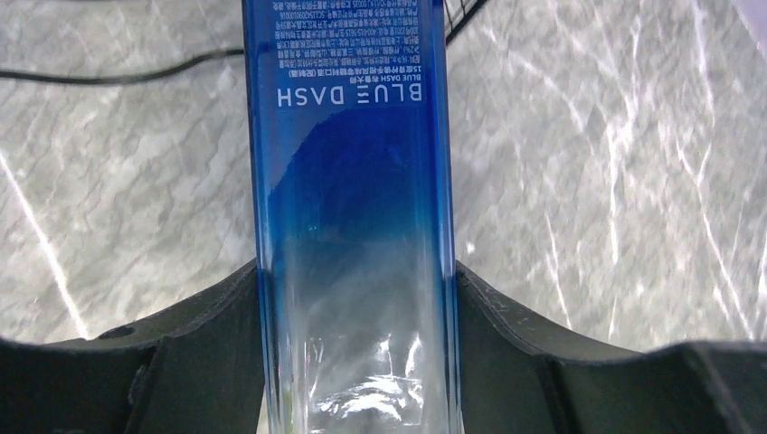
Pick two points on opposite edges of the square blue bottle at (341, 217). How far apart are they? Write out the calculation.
Real size ≈ 5.9 cm
Edges: (257, 221), (450, 212)
Size in the image = sqrt((450 - 257)^2 + (221 - 212)^2) = 193 px
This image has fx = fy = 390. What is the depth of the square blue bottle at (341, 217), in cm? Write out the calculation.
Depth = focal length * real size / size in the image = 390 * 5.9 / 193 = 11.9 cm
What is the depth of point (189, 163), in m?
0.176
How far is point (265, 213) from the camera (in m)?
0.116
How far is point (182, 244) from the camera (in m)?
0.175
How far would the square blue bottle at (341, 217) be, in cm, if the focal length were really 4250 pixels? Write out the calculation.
Depth = focal length * real size / size in the image = 4250 * 5.9 / 193 = 129.9 cm
